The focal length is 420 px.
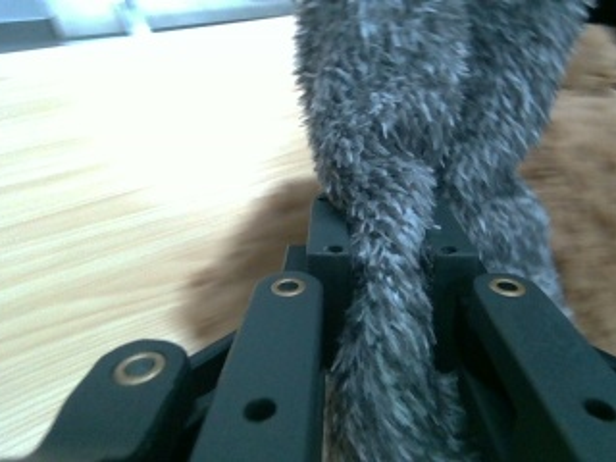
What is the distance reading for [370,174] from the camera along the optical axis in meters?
0.095

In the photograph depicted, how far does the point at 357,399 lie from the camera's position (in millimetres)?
77

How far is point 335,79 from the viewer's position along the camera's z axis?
99 mm

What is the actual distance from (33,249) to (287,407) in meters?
0.256

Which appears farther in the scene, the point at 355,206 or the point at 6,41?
the point at 6,41

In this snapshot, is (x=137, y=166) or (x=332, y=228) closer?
(x=332, y=228)

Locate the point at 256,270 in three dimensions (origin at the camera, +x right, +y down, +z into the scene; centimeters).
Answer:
(-3.0, 2.4, 25.7)

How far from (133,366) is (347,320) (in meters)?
0.040

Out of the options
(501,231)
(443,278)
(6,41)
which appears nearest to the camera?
(443,278)

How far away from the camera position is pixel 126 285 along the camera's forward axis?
0.244 m

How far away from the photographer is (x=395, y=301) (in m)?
0.080

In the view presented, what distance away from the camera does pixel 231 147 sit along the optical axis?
326mm

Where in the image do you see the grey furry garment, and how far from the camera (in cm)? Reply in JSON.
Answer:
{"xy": [393, 289], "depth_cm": 8.1}

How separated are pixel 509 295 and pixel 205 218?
0.232 m

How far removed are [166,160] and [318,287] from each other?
0.263 m

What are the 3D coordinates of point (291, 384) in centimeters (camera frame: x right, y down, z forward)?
(-0.2, 2.0, 5.6)

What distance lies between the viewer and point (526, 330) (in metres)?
0.062

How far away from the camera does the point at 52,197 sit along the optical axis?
28.1 cm
